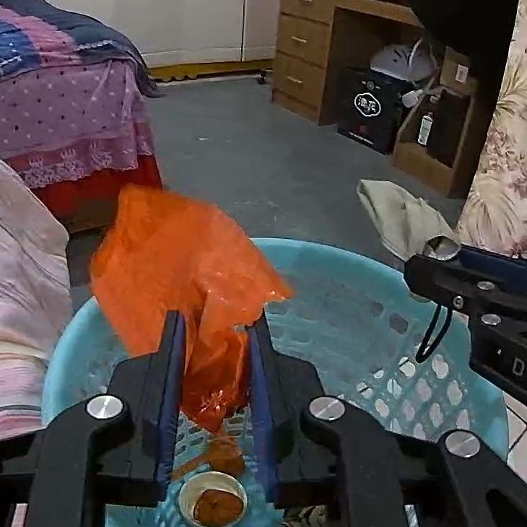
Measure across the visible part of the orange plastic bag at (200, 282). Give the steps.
Physical size ~ 5.3 cm
Endpoints: (128, 348), (249, 239)
Apparent size = sqrt((249 - 128)**2 + (348 - 239)**2) = 163 px
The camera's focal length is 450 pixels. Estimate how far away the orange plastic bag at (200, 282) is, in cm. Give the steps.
Depth = focal length * physical size / apparent size = 450 * 5.3 / 163 = 14.6 cm
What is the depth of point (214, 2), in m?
2.40
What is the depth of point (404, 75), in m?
1.70
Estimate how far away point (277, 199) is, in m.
1.40
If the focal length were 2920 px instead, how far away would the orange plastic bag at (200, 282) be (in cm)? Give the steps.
Depth = focal length * physical size / apparent size = 2920 * 5.3 / 163 = 94.9 cm
